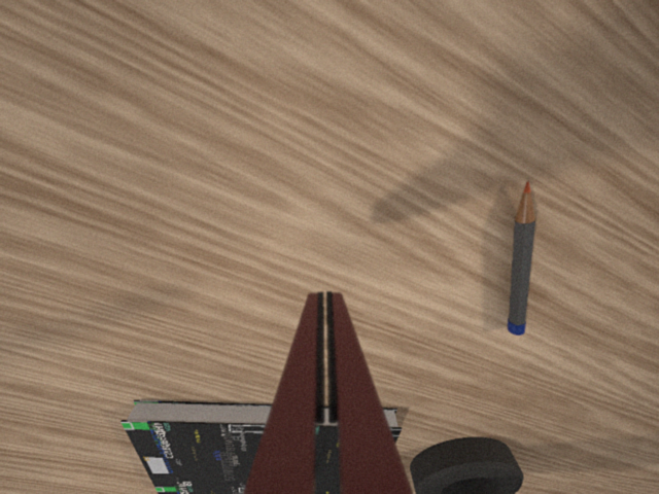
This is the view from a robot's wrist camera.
- how much distance between gripper fingers and the book at pixel 218,445
Use centimeters.
- 17.4 centimetres from the fingertips.
- how much distance between gripper fingers and the pencil at pixel 521,262
Use centimeters.
- 9.9 centimetres from the fingertips.
- how much distance between gripper fingers and the point at 587,22
Use centimeters.
- 12.6 centimetres from the fingertips.
